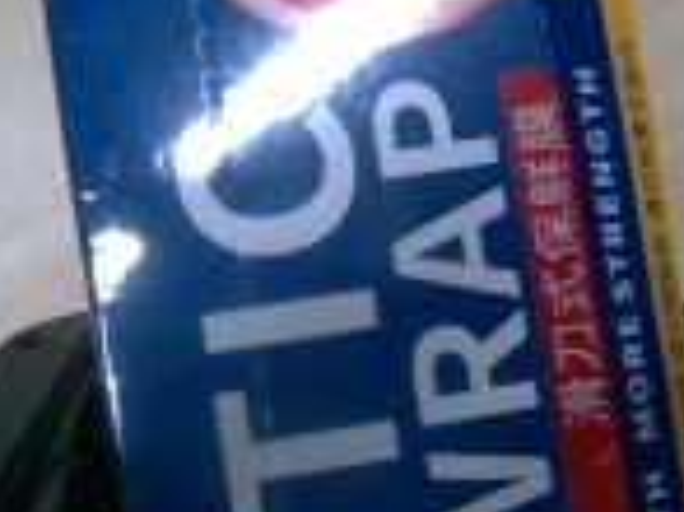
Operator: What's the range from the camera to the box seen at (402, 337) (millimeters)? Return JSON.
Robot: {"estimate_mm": 72}
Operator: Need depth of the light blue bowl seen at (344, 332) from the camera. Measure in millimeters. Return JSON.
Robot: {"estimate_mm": null}
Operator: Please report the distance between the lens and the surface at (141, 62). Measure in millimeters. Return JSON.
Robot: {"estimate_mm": 68}
